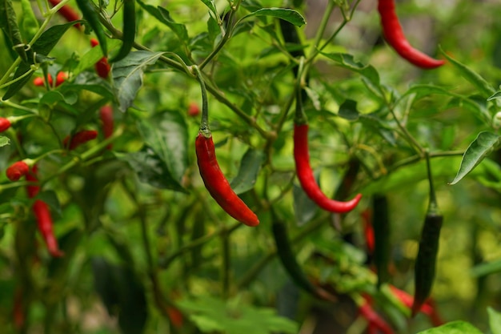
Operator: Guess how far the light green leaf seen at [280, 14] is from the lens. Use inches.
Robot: 19.1 in
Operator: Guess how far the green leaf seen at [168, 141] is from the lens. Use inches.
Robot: 23.4 in
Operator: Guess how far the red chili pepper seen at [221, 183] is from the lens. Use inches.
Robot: 19.8 in
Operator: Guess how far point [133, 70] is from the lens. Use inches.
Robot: 18.6 in
